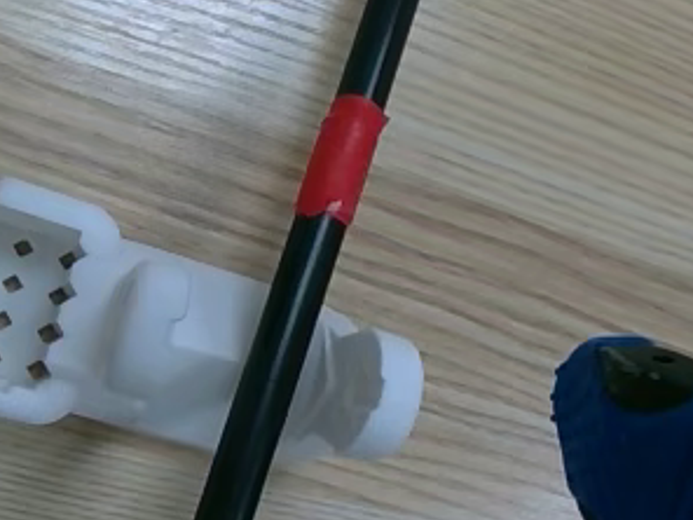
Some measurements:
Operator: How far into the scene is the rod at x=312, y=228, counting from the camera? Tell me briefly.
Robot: Around 19.4 cm.
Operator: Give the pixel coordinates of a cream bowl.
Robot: I don't see any cream bowl in this image.
